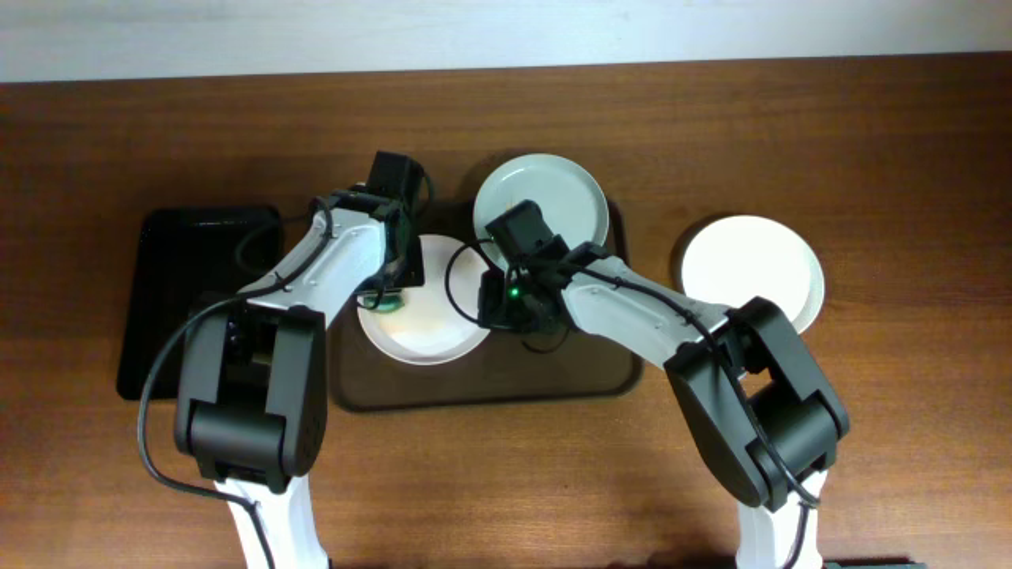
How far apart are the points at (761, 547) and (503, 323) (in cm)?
36.6
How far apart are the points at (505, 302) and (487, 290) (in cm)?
2.5
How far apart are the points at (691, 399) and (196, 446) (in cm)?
35.2
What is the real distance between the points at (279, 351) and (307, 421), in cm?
5.6
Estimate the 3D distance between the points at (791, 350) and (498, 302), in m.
0.401
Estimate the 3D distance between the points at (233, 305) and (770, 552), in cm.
47.8
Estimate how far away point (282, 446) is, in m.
0.509
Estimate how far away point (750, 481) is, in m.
0.497
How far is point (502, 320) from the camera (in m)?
0.848
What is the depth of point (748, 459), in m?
0.497
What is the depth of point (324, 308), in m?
0.568
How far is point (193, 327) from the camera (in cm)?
50.6
